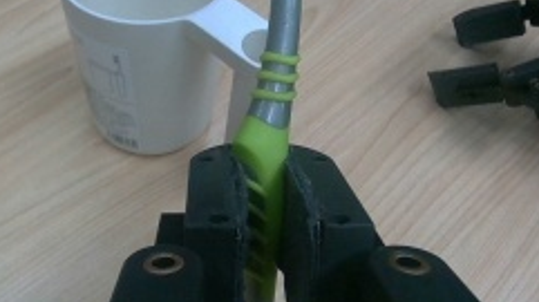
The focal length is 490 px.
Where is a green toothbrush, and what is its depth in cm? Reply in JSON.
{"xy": [260, 144], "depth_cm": 9.9}
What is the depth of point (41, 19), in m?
0.320
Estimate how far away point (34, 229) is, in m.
0.242
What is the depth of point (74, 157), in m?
0.266
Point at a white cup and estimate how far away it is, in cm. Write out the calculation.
Location: (137, 48)
Edge pixels: (76, 52), (242, 6)
Apparent span = √((242 - 76)² + (52 - 6)²) = 172 px
Real span ≈ 7.5 cm
Depth = focal length × real span / apparent span = 490 × 7.5 / 172 = 21.4 cm
